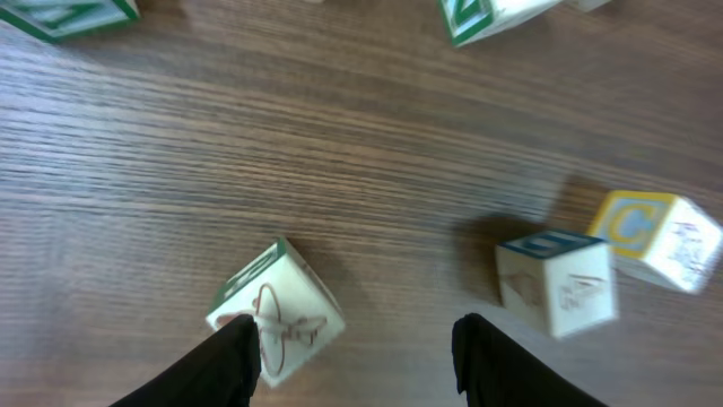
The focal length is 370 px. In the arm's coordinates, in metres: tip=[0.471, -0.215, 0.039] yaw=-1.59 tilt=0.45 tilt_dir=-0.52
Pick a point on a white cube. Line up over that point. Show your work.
White cube: pixel (556, 271)
Going straight down, the gripper lands at: (344, 308)
Gap right in the image ≈ 0.075 m
Gap up in the image ≈ 0.008 m
Image right, in the arm's axes = (cos(yaw), sin(yaw)) = (cos(-1.59), sin(-1.59)) = (-0.019, -1.000)
Image up, in the arm's axes = (-sin(yaw), cos(yaw)) = (1.000, -0.019)
Move = gap right * image right + gap up * image up = 0.075 * (-0.019, -1.000) + 0.008 * (1.000, -0.019) = (0.007, -0.075) m
Target = tip + move = (0.471, -0.215) + (0.007, -0.075) = (0.478, -0.290) m
Distance to move = sqrt(0.007^2 + (-0.075)^2) = 0.075 m
Lined up before the move (within 0.02 m)? 0.075 >= 0.02, so no
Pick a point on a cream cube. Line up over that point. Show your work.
Cream cube: pixel (663, 236)
Going straight down, the gripper lands at: (344, 308)
Gap right in the image ≈ 0.123 m
Gap up in the image ≈ 0.019 m
Image right, in the arm's axes = (cos(yaw), sin(yaw)) = (cos(-1.59), sin(-1.59)) = (-0.019, -1.000)
Image up, in the arm's axes = (-sin(yaw), cos(yaw)) = (1.000, -0.019)
Move = gap right * image right + gap up * image up = 0.123 * (-0.019, -1.000) + 0.019 * (1.000, -0.019) = (0.017, -0.123) m
Target = tip + move = (0.471, -0.215) + (0.017, -0.123) = (0.488, -0.338) m
Distance to move = sqrt(0.017^2 + (-0.123)^2) = 0.124 m
Lined up before the move (within 0.02 m)? 0.124 >= 0.02, so no
